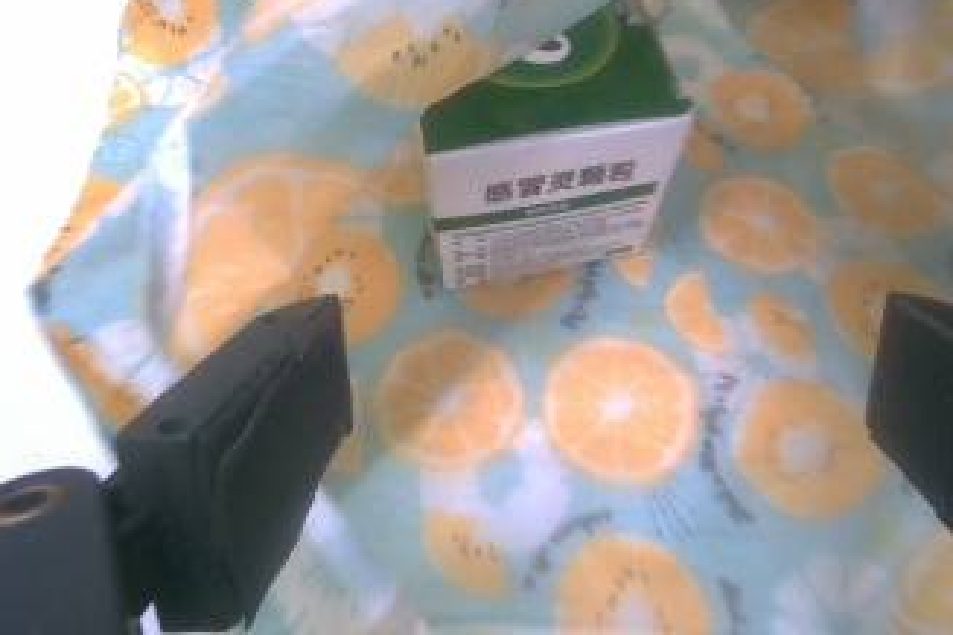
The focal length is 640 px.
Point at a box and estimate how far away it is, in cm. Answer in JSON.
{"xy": [558, 155], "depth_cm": 17.6}
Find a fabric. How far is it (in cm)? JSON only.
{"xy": [616, 417], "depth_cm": 20.9}
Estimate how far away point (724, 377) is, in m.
0.218
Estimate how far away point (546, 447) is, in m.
0.202
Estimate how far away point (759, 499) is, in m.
0.200
